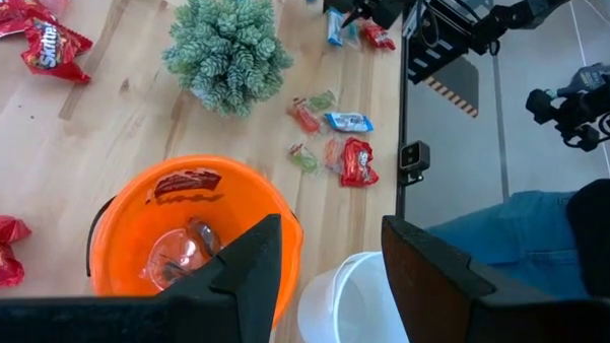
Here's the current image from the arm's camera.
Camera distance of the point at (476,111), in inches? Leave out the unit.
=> 94.3
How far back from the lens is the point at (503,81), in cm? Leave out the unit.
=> 275.6
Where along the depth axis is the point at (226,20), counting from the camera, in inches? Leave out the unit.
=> 13.7
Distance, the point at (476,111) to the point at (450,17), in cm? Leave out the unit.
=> 178.4
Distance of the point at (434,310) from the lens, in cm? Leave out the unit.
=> 7.2
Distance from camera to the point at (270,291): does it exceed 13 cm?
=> no
